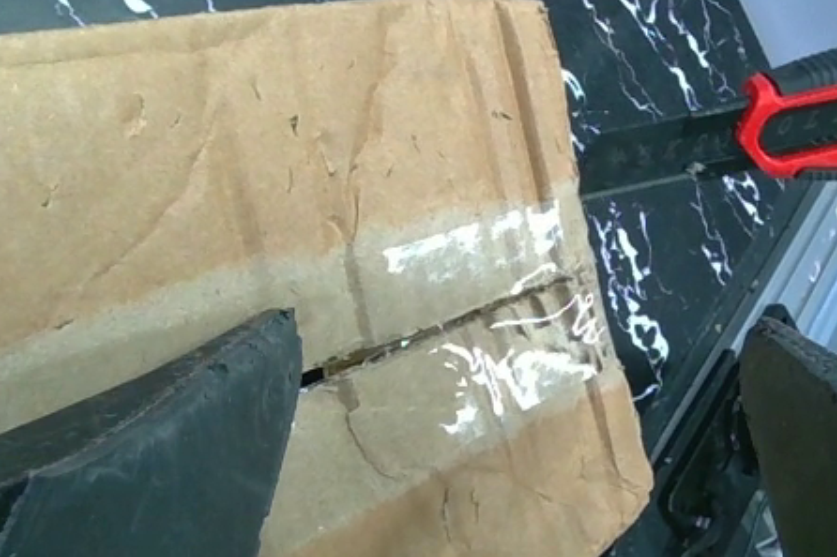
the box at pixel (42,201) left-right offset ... 7 cm left
